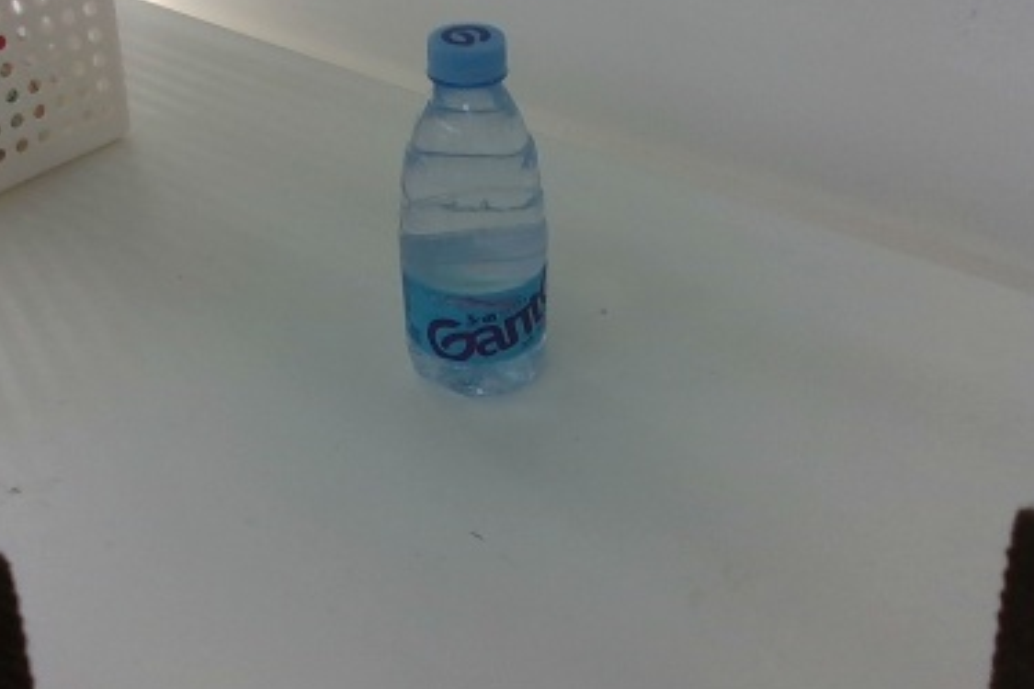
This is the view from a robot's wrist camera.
Based on the photo, the length of the bottle near 472,177 is estimated at 6.5 inches.
In camera coordinates, the bottle near 472,177 has a depth of 20.0 inches.
The bottle near 472,177 is roughly 2.3 inches across.
